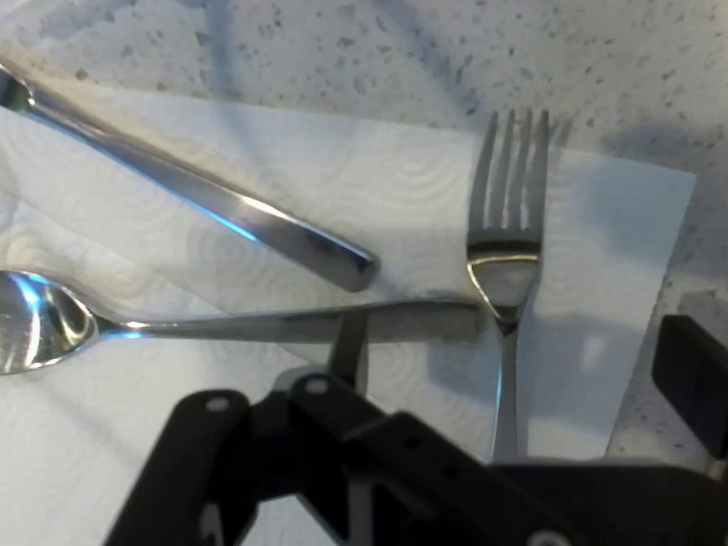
quick check: pixel column 365, row 337 or the white kitchen paper at pixel column 403, row 175 closer to cam?
pixel column 365, row 337
How far is pixel column 301, row 294 from me, looking through this camera? Measure in centimeters.
approximately 19.8 centimeters
Quick check: how far is pixel column 24, row 396 from the white kitchen paper at pixel column 403, row 175? Measure in centimeters.
approximately 15.9 centimeters
Pixel column 1, row 284 to pixel column 365, row 337, how far? Measure in centimeters.
approximately 12.7 centimeters
distance from camera to pixel column 1, row 284? Measure in centimeters.
approximately 19.1 centimeters
